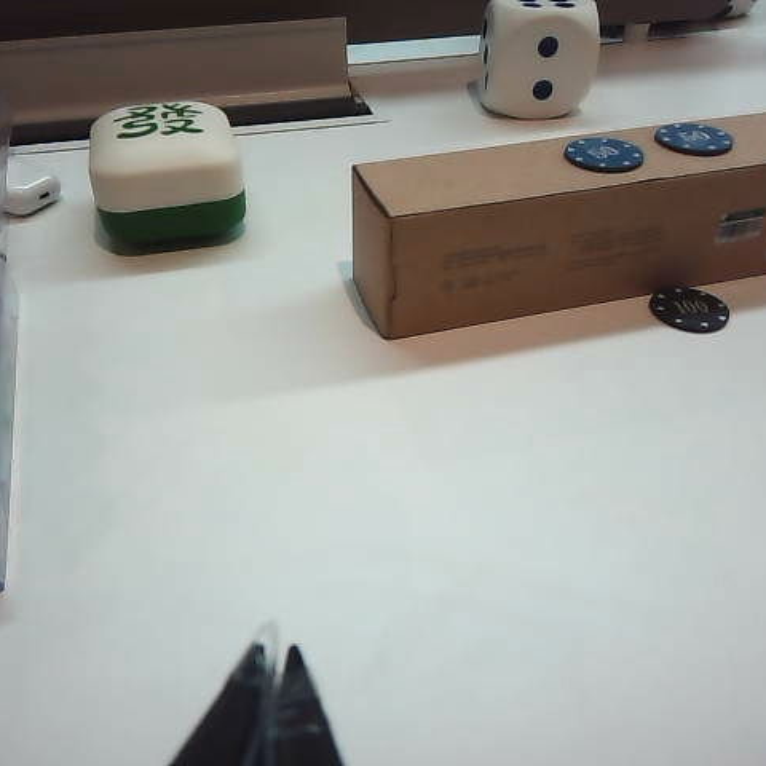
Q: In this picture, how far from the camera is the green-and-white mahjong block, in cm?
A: 40.8
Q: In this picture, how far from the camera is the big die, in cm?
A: 56.2
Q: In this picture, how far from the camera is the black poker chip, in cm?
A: 37.9
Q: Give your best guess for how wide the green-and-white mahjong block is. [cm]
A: 8.5
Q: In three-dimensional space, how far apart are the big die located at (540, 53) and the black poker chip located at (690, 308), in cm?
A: 28.5
